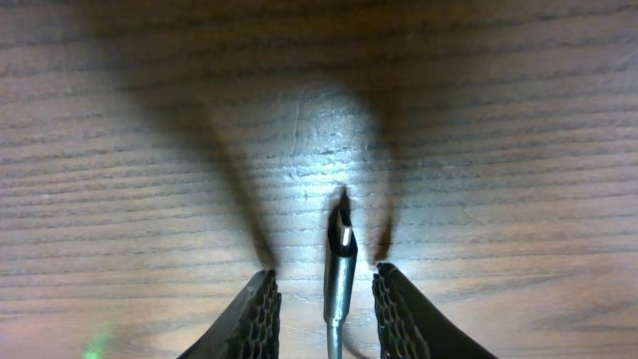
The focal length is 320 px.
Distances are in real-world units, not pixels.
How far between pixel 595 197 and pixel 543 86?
0.136ft

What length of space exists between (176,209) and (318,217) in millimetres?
34

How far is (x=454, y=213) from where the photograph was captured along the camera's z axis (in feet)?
0.268

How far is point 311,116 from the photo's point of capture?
6.0 centimetres

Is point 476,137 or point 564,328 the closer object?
point 476,137

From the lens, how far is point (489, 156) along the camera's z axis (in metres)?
0.068

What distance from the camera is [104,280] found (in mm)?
101

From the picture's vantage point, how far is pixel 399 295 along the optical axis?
0.249 ft

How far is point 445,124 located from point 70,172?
78 mm

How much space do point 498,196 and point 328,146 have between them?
0.146 feet

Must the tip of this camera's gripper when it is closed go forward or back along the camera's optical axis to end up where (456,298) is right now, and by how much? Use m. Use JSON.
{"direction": "forward", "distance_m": 0.021}

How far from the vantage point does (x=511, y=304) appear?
12.1 cm

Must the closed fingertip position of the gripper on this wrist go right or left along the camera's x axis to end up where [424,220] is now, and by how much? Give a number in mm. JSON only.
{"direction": "right", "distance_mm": 28}

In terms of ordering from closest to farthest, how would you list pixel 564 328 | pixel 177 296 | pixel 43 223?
pixel 43 223 < pixel 177 296 < pixel 564 328

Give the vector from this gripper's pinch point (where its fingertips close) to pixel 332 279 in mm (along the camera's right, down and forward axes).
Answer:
(5, -6, -4)

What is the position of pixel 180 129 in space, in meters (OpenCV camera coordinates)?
(-0.026, -0.009, 0.061)

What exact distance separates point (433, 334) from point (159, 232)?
6.9 centimetres

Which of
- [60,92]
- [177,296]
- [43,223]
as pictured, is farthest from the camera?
[177,296]

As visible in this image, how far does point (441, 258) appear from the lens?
0.097 metres

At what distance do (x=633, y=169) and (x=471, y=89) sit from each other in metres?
0.048

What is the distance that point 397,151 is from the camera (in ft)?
0.219

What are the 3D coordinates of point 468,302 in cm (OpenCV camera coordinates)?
(5.6, 4.6, 11.8)

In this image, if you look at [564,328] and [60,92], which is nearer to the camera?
[60,92]

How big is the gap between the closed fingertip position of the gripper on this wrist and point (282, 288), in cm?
1.6

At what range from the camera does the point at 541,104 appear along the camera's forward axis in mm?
59

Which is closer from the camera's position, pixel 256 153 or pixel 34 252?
pixel 256 153

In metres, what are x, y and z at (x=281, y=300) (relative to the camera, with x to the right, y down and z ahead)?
(-0.012, 0.043, 0.113)
